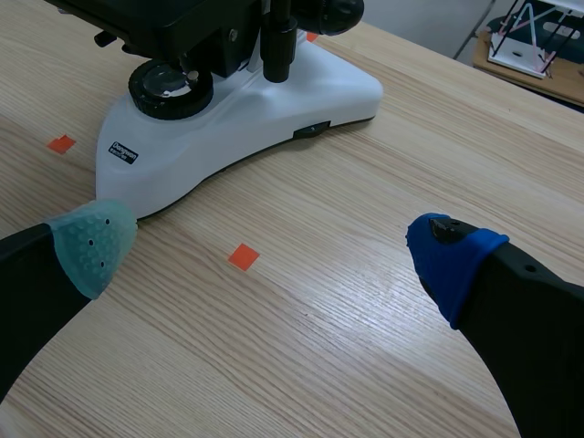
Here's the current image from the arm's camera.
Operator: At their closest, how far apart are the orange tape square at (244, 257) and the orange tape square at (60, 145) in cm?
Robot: 20
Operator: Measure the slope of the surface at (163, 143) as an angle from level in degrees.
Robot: 29
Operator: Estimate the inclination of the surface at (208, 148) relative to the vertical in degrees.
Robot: 5
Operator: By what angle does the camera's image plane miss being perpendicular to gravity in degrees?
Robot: 31
